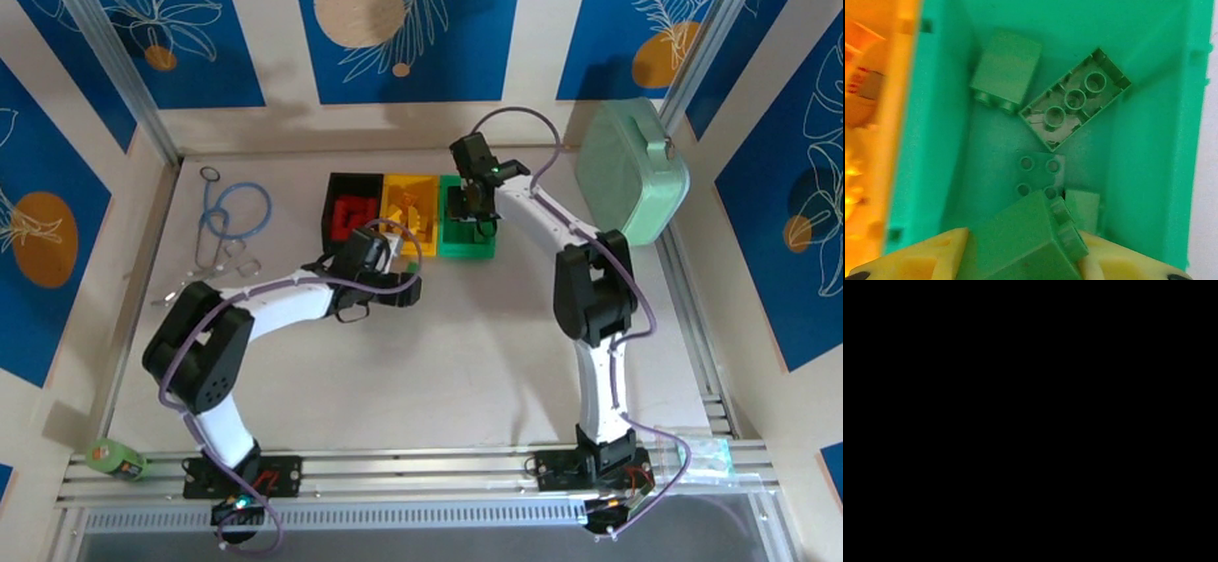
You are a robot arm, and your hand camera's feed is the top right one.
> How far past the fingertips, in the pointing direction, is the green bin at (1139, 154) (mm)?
54
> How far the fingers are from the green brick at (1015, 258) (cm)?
3.0
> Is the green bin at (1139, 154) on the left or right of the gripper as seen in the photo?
right
